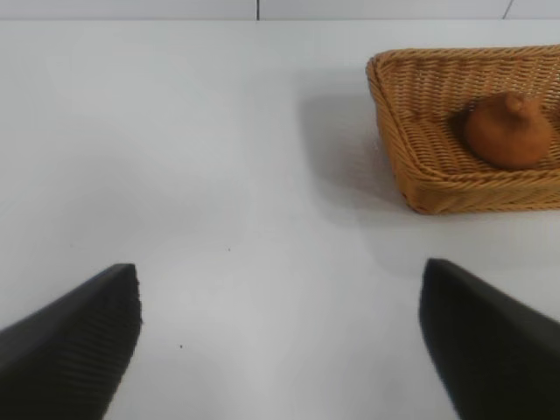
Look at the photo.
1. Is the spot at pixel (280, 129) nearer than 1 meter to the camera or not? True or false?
True.
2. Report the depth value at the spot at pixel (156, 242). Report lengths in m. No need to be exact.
Roughly 0.42 meters.
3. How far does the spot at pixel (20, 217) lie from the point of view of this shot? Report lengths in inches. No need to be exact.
Roughly 17 inches.
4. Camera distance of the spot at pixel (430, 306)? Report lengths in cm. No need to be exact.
Roughly 12 centimeters.
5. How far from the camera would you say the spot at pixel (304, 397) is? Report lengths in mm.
Roughly 343 millimeters.
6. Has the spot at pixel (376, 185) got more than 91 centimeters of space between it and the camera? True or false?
False.
